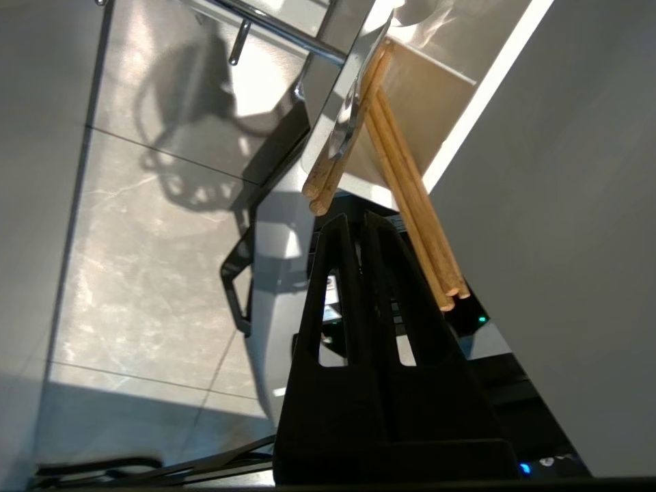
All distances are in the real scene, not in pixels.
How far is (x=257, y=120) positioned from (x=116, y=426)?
3.015ft

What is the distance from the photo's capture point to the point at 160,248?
90.6cm

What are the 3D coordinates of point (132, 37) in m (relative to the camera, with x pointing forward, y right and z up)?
(0.698, -0.310, 0.331)

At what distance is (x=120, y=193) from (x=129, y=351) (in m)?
0.416

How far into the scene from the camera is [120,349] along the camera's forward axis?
3.385 ft

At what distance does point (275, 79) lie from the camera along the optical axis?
77.2 cm

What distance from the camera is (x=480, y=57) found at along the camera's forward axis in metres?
0.243

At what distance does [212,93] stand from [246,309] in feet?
1.240

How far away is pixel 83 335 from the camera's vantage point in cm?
99.3

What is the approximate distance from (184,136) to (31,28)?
37.5 centimetres

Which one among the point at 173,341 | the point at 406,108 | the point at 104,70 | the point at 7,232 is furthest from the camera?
the point at 173,341

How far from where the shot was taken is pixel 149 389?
3.654 feet

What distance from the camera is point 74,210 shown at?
0.820 metres

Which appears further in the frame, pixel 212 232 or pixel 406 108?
pixel 212 232

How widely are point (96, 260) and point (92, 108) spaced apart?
0.315 metres

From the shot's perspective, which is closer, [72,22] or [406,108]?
[406,108]

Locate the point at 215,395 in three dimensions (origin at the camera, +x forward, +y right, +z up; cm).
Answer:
(116.1, -30.0, -39.6)

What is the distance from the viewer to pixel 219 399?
1.172m

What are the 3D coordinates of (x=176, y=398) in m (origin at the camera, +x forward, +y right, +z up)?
(1.146, -0.398, -0.401)

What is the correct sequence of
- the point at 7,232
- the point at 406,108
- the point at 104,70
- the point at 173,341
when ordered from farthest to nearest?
the point at 173,341 → the point at 104,70 → the point at 7,232 → the point at 406,108

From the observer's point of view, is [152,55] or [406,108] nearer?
[406,108]

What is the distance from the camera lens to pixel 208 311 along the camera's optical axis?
1010 mm

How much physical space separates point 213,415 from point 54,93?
940mm
